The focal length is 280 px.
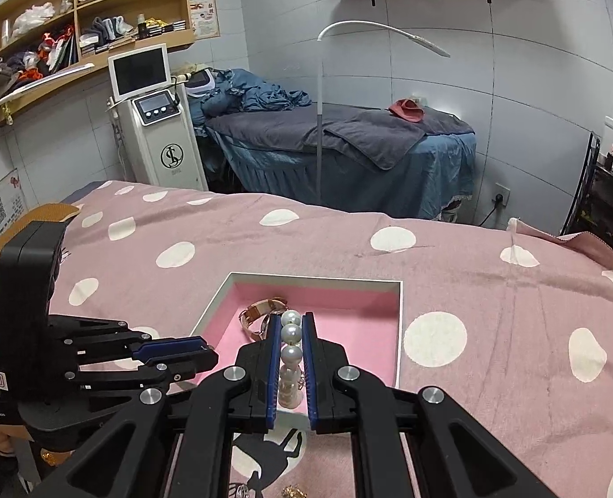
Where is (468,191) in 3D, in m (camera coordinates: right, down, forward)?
(0.644, -0.228, 0.936)

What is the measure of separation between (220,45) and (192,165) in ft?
5.457

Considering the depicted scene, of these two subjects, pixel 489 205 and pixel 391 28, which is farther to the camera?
pixel 489 205

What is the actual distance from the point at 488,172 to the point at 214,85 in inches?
79.30

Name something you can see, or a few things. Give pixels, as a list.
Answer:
- strand (292, 352)

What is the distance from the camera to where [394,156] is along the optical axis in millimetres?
740

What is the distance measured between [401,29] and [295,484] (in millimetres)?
1660

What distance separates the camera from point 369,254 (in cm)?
37.7

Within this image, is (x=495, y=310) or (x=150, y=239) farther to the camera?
(x=150, y=239)

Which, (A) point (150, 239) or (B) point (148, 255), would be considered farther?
(A) point (150, 239)

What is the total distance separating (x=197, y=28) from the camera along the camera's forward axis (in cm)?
181.2

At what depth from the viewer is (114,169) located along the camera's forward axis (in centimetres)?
148.3

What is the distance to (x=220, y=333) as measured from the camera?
29.5 centimetres

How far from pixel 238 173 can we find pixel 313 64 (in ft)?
3.313

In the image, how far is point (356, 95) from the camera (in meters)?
1.510

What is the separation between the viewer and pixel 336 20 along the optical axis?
1.284 meters

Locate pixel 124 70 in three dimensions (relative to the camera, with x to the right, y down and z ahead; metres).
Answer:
(-0.974, -0.983, 1.001)

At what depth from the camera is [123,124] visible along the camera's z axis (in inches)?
43.37
